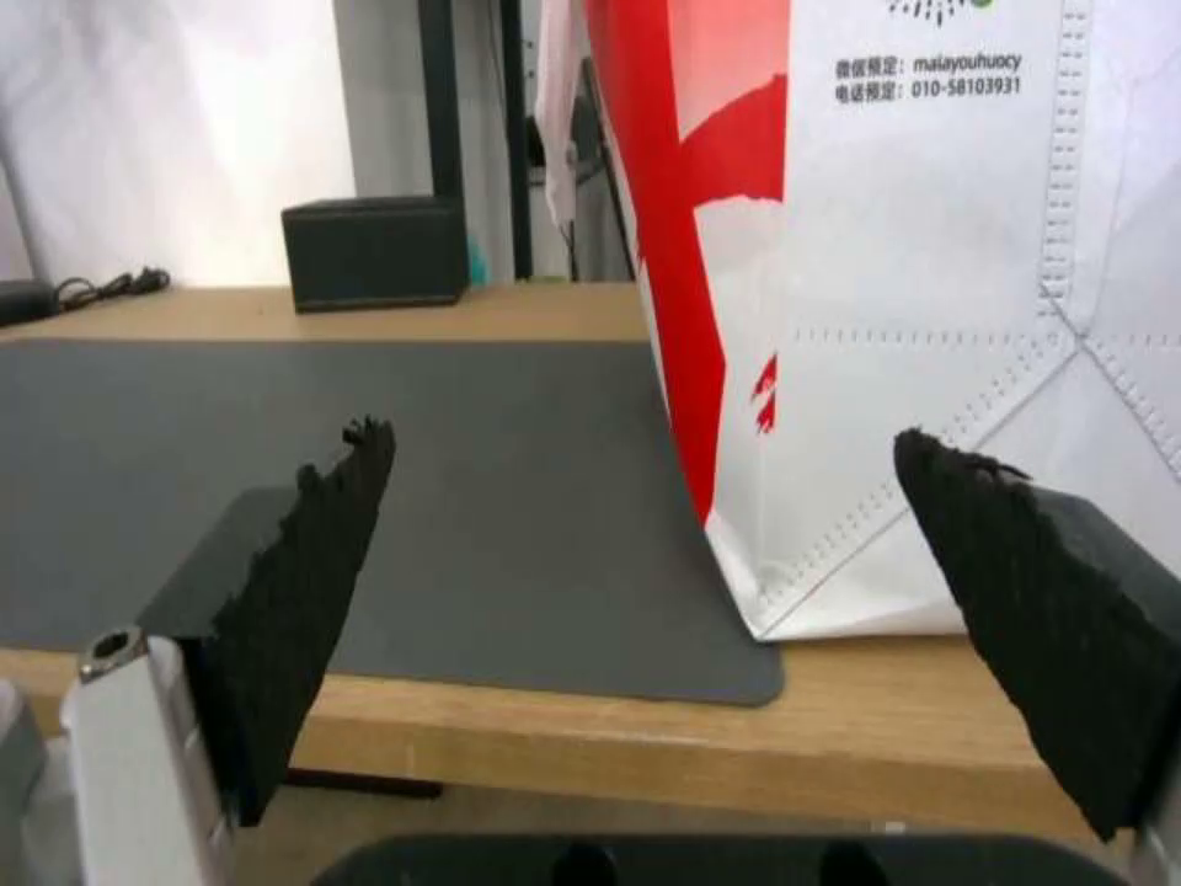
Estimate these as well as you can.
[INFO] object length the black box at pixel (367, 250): 22.2 centimeters
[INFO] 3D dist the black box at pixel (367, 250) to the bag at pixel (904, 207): 66.9 centimeters
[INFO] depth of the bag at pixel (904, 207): 22.7 centimeters
